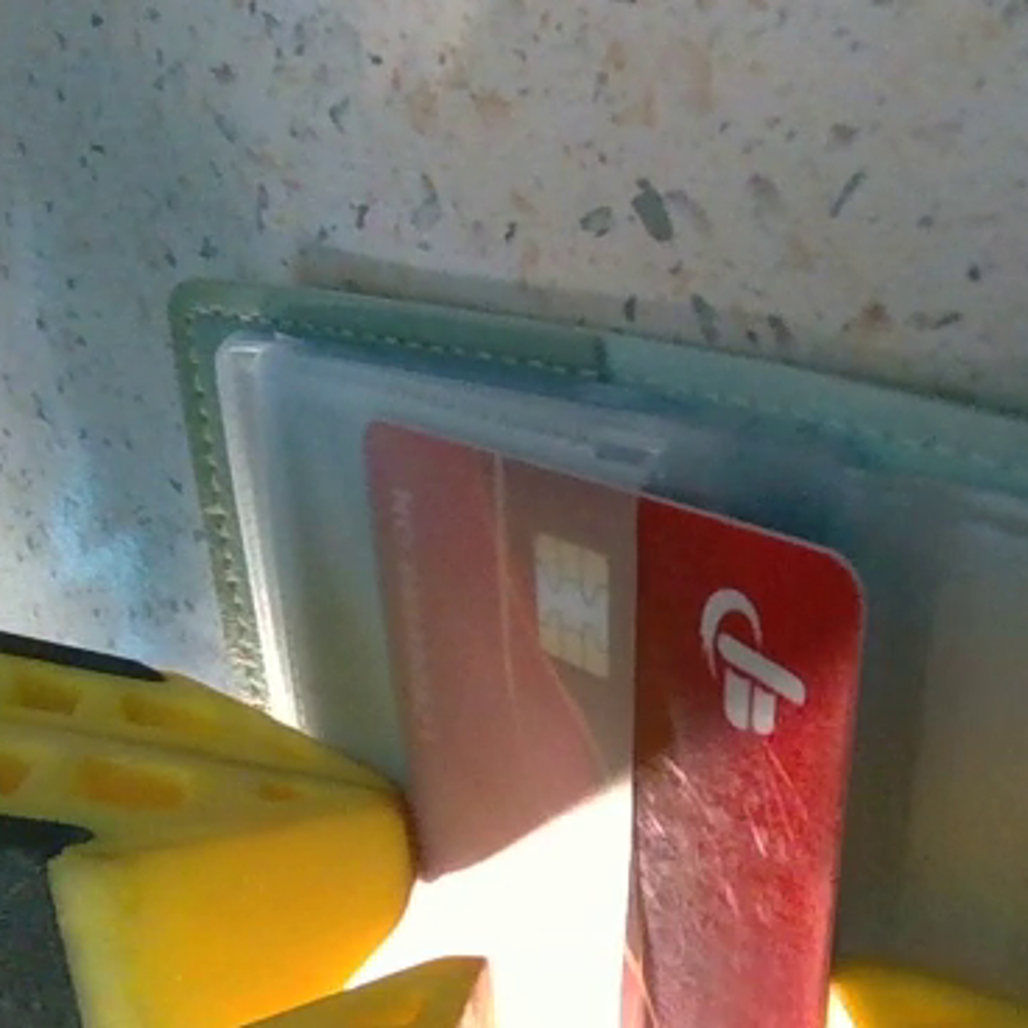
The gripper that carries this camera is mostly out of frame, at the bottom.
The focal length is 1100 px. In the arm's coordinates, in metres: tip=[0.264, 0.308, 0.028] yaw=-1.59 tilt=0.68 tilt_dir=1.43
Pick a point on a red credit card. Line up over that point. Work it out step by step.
Red credit card: pixel (593, 641)
Spot straight below the gripper: (685, 976)
Gap right in the picture ≈ -0.011 m
Gap up in the picture ≈ 0.030 m
Picture right, in the arm's axes = (cos(yaw), sin(yaw)) = (cos(-1.59), sin(-1.59)) = (-0.019, -1.000)
Picture up, in the arm's axes = (-sin(yaw), cos(yaw)) = (1.000, -0.019)
Move = gap right × picture right + gap up × picture up = -0.011 × (-0.019, -1.000) + 0.030 × (1.000, -0.019) = (0.030, 0.010) m
New position = tip + move = (0.264, 0.308) + (0.030, 0.010) = (0.294, 0.318) m
Length of the move = √(0.030² + 0.010²) = 0.032 m
Lined up already (within 0.02 m)? 0.032 ≥ 0.02, so no
